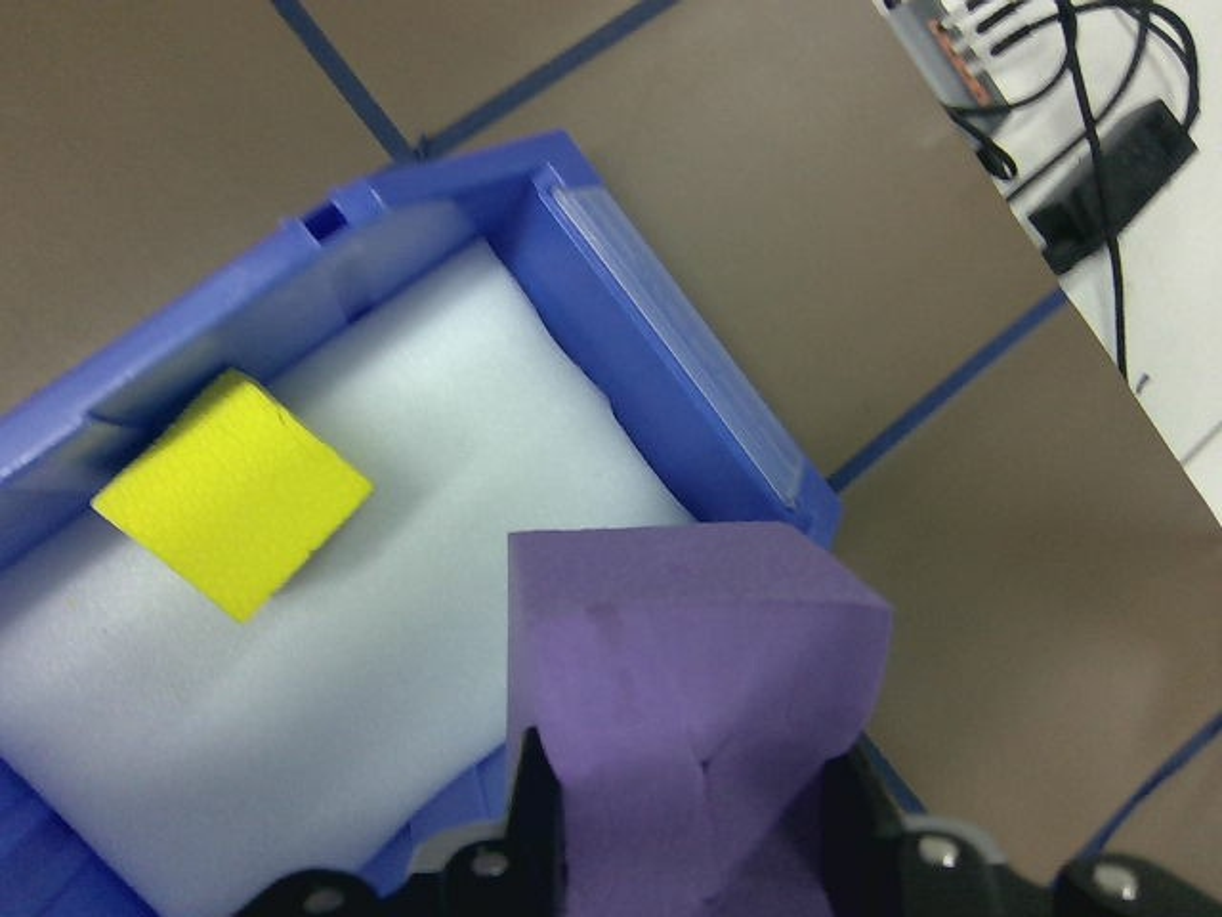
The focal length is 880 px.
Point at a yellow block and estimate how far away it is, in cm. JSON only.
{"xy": [239, 491], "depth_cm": 27.7}
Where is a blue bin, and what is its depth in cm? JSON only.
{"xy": [527, 195], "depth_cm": 32.3}
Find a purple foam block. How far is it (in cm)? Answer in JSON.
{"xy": [697, 663], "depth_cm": 13.1}
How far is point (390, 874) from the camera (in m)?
0.318
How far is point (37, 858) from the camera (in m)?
0.302
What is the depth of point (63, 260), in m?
0.353
